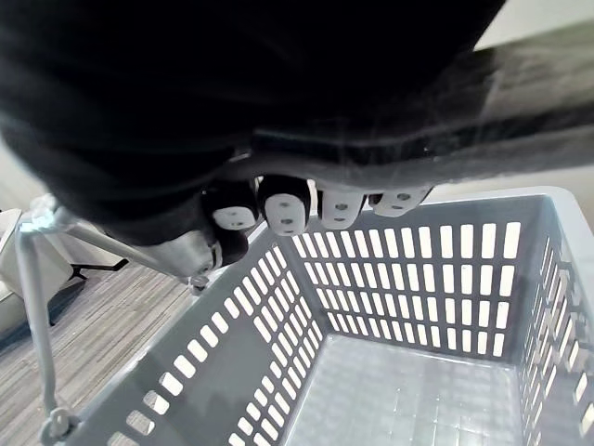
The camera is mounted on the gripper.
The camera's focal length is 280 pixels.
Between the point at x=305, y=353 and the point at x=579, y=242, which is further from where the shot was taken? Tell me briefly.

That's the point at x=305, y=353.

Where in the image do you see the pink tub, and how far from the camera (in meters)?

I can't see the pink tub here.

Report the depth value at the basket at x=408, y=280. Roughly is fine. Tell me briefly.

Roughly 0.28 m from the viewpoint.

